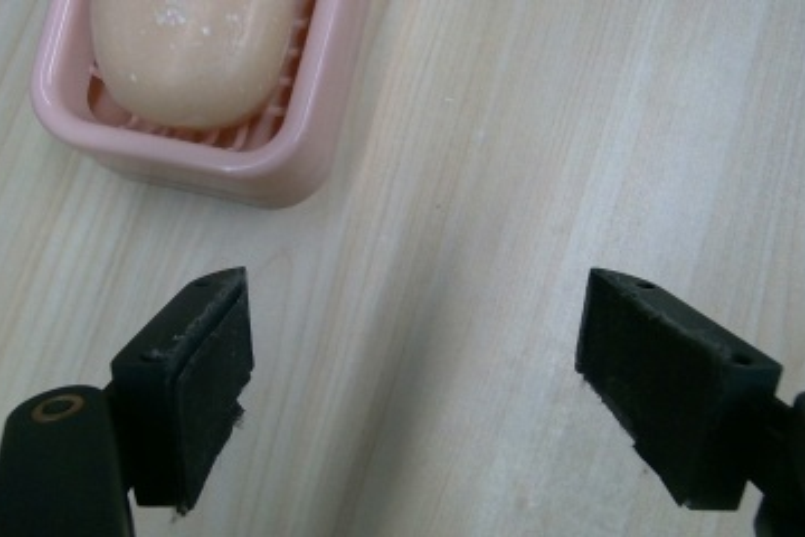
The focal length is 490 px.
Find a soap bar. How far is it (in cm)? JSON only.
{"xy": [191, 52], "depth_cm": 12.6}
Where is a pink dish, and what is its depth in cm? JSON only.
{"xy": [256, 162], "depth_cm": 13.3}
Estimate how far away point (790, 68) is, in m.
0.160
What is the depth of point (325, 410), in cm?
15.9
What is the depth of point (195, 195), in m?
0.167
